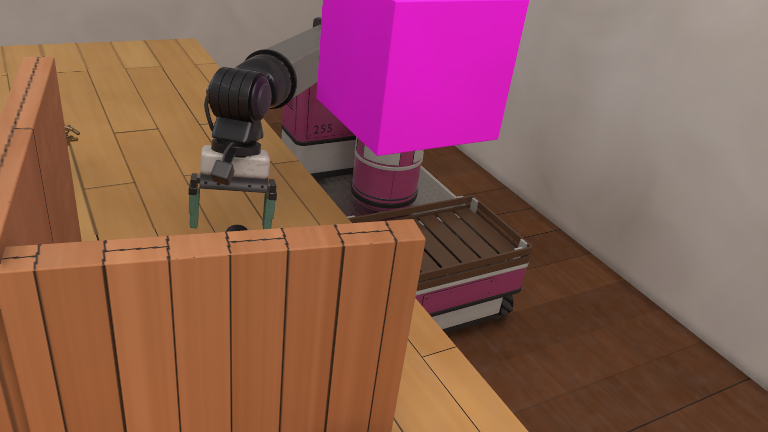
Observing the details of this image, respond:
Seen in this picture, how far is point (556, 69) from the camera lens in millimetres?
2604

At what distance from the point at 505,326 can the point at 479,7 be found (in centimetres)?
150.4

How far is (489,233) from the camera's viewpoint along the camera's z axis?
2134mm

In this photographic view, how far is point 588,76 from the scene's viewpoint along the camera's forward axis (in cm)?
246.5

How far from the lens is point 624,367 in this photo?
205.8 centimetres

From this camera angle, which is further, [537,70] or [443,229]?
[537,70]

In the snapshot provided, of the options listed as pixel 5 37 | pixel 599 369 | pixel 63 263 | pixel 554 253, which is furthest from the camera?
pixel 5 37

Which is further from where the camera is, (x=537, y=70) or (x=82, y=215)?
(x=537, y=70)

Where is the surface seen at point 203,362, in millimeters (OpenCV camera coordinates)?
(-169, 137, 618)

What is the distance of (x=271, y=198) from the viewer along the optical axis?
0.96 metres

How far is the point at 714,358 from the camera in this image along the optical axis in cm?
214.5

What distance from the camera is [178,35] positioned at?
352.3 cm

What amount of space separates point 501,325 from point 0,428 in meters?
1.73

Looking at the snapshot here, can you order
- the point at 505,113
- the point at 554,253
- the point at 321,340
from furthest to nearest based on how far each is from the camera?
the point at 505,113, the point at 554,253, the point at 321,340

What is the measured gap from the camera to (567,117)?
102.13 inches

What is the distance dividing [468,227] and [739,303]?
87.7cm

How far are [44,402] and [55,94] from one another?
42.8 cm

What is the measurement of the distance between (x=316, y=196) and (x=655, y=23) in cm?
149.0

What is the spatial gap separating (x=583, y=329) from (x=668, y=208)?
50.8 centimetres

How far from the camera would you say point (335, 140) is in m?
2.28

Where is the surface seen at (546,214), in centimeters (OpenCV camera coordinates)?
(68.7, -0.6, 279.3)

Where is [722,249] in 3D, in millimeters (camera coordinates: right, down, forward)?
(1073, 106, 2095)

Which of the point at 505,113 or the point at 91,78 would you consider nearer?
the point at 91,78
